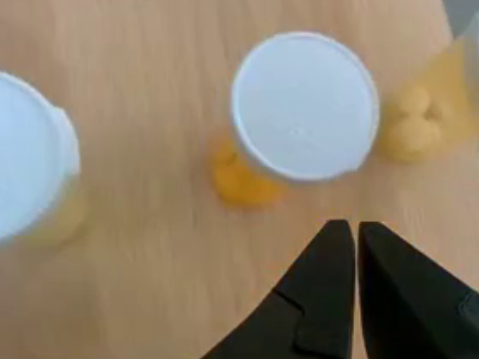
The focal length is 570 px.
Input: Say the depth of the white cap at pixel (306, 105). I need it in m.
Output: Around 0.097 metres.
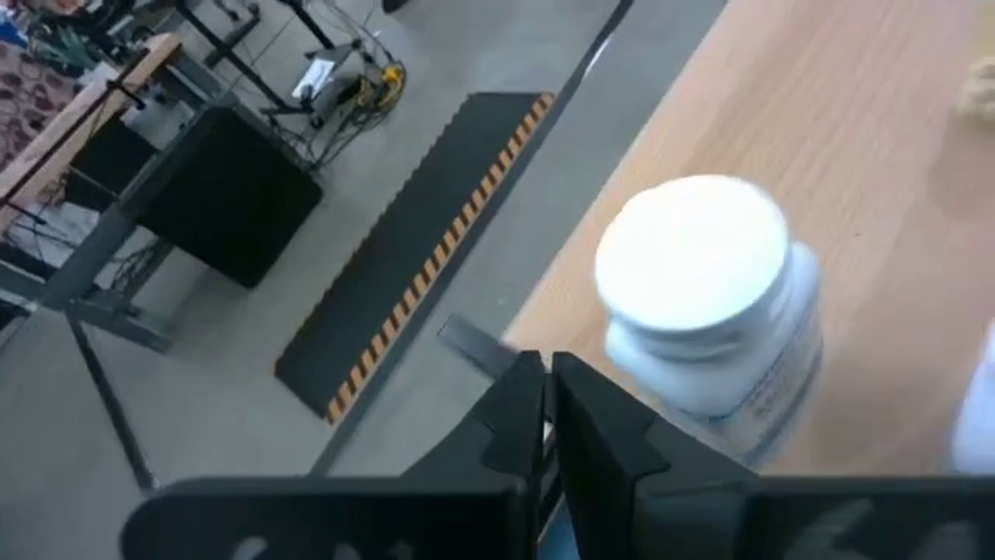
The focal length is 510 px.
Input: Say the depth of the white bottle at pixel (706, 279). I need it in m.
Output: Around 0.099 metres.
